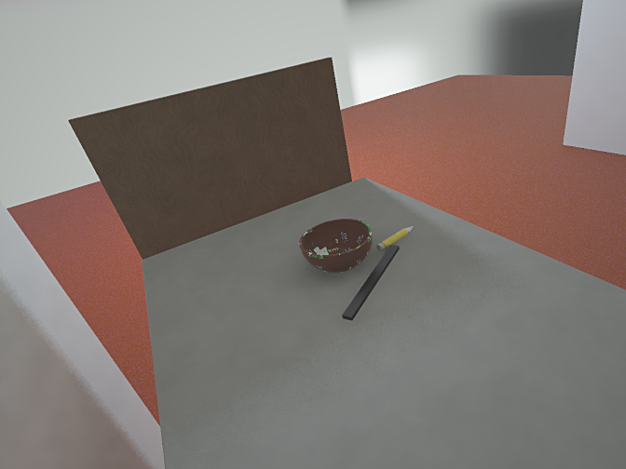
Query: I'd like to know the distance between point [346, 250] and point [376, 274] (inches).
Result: Approx. 4 inches.
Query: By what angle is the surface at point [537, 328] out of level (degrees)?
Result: Approx. 0 degrees.
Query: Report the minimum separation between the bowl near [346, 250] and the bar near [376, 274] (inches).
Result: Approx. 1 inch.
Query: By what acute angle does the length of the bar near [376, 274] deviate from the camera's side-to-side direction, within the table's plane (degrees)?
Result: Approx. 59 degrees.
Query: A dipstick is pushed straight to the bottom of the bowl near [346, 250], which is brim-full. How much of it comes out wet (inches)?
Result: Approx. 2 inches.
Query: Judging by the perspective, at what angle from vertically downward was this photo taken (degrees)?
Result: Approx. 62 degrees.
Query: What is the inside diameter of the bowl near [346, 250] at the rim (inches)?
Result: Approx. 5 inches.
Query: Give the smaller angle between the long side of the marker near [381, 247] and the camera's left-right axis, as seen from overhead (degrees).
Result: Approx. 36 degrees.
